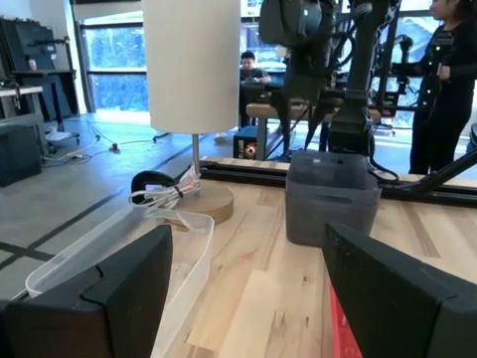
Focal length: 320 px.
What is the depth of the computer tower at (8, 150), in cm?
306.3
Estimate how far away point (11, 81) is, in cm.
339.9
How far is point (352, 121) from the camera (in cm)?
63.6
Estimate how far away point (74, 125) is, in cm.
505.4
